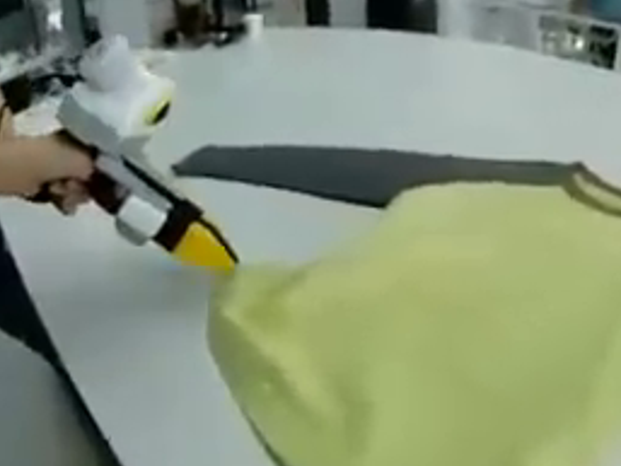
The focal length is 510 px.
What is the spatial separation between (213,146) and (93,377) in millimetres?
430

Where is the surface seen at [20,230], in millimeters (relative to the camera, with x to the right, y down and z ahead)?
(-383, -27, 603)

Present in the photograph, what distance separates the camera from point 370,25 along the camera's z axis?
2.876 meters

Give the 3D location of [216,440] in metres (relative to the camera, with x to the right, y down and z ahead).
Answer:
(-0.057, 0.114, 0.270)

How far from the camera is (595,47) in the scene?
3579 mm

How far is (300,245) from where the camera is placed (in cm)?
43.9

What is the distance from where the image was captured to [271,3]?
571.6 centimetres

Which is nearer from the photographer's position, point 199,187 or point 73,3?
point 199,187

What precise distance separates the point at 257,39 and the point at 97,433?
156.9cm

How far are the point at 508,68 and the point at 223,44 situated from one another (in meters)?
1.033

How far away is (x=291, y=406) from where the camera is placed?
0.280 metres

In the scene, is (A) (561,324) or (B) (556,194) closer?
(A) (561,324)

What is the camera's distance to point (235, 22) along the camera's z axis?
1717 mm

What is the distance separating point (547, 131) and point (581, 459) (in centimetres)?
52.5

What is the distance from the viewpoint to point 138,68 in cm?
35.7

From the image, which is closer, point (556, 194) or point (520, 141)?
point (556, 194)

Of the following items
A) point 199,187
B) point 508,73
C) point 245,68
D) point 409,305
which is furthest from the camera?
point 245,68

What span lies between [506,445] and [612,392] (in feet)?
0.255

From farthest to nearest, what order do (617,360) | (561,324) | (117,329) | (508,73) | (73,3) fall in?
(73,3), (508,73), (117,329), (561,324), (617,360)

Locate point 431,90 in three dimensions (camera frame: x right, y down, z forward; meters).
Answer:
(0.193, -0.250, 0.837)

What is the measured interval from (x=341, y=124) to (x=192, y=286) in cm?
38.3

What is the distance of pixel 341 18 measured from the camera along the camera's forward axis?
11.070 feet

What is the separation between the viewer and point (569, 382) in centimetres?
26.1
